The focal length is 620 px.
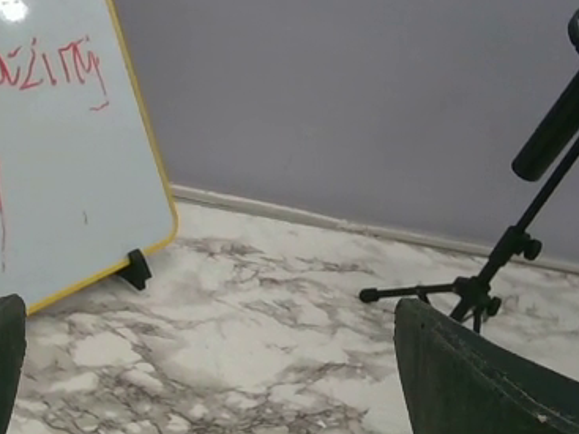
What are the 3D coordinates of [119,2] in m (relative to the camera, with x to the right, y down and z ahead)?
(-0.179, -0.225, 0.640)

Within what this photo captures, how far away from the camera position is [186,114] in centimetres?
72.9

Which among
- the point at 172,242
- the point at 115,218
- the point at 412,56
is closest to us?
the point at 115,218

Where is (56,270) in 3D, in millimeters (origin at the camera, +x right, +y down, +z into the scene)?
(-202, 46, 519)

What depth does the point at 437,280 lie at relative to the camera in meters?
0.800

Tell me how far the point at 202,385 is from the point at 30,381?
0.145 metres

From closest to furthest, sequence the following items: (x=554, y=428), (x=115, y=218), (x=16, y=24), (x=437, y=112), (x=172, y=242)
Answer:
(x=554, y=428) < (x=16, y=24) < (x=115, y=218) < (x=172, y=242) < (x=437, y=112)

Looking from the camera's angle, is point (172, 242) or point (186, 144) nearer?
point (172, 242)

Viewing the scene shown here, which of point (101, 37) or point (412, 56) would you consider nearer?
point (101, 37)

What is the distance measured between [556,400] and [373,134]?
2.335 ft

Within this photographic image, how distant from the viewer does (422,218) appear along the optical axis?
88.2 centimetres

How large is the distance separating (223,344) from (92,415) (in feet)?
0.486

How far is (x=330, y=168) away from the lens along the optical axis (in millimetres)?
805

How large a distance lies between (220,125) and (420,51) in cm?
24.7

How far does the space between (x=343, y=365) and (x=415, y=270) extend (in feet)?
0.742

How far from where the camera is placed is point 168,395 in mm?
512

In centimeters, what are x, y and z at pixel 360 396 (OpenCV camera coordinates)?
(6.7, 17.1, 59.0)

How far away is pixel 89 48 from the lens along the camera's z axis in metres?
0.560

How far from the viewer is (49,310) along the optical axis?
0.541 meters

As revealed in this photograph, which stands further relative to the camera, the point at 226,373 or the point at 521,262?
the point at 521,262

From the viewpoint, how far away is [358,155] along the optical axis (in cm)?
80.0

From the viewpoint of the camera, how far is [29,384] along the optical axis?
47.3 centimetres

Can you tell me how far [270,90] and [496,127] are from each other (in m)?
0.296
